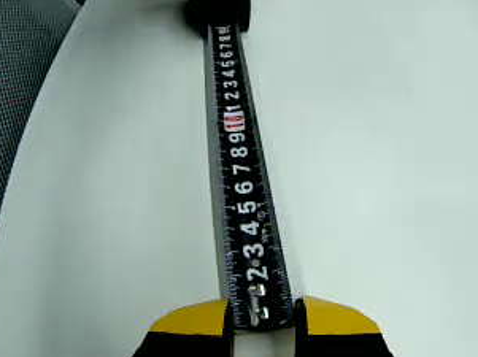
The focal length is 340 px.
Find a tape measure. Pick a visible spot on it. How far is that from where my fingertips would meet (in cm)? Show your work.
Where the fingertips would meet: pixel (276, 287), depth: about 12.5 cm
Tape measure: pixel (259, 295), depth: about 11.5 cm
Forward = object depth - fingertip depth = 11.5 - 12.5 = -1.0 cm
Right of the fingertips: about -0.7 cm
Down from the fingertips: about -0.1 cm
Straight-line distance = sqrt(forward^2 + right^2 + down^2) = sqrt((-1.0)^2 + (-0.7)^2 + (-0.1)^2) = 1.2 cm
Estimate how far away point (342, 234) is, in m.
0.147
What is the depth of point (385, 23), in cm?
24.9
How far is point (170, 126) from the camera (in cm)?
19.3
